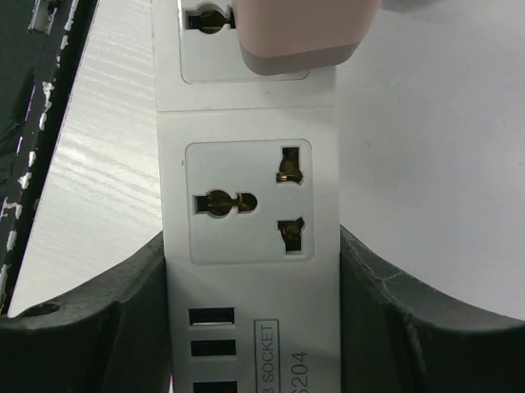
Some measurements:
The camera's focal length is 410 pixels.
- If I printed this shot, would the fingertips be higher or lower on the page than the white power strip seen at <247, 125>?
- lower
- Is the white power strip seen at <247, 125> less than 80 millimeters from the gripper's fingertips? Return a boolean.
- true
